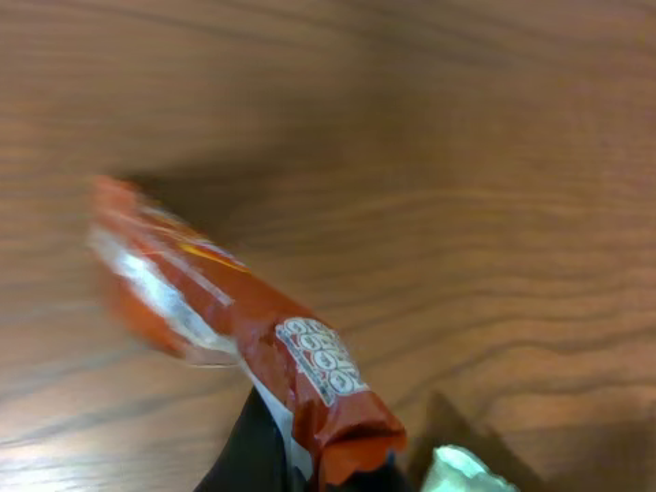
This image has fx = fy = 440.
* **Distance (point column 417, row 51, point column 581, row 63) (centimeters):** 10.6
* **Distance (point column 330, row 126, point column 64, row 89) (centimeters):** 12.6
* **Distance (point column 619, row 202, point column 626, row 141) (centimeters):** 3.8
* **nearer to lens (point column 164, row 207 / point column 619, row 202):** point column 164, row 207
* **nearest to cam (point column 64, row 89|point column 581, row 63):** point column 64, row 89
